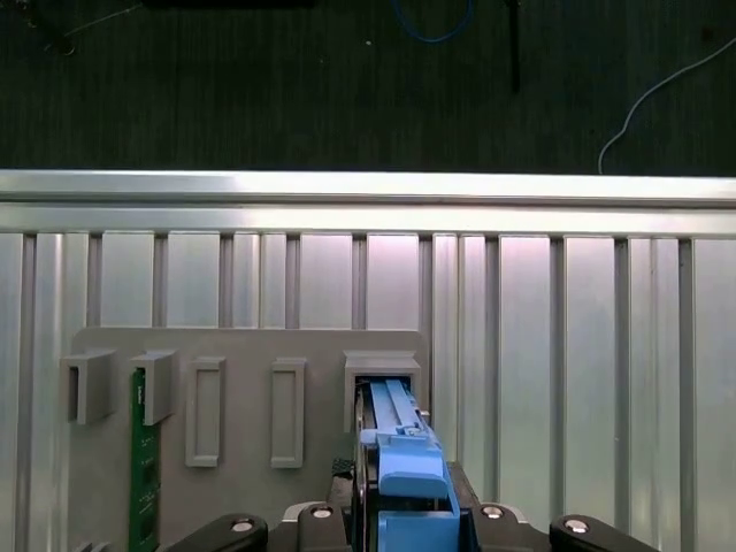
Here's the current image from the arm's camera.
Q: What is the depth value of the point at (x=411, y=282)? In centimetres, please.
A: 27.2 cm.
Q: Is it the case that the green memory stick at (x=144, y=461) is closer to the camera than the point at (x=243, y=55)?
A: Yes.
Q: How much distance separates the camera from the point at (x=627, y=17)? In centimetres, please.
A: 110.9 cm.
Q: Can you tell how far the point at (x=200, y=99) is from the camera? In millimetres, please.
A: 1083 mm.
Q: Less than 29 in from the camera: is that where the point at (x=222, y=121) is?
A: No.
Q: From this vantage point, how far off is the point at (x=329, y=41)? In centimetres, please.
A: 108.7 cm.
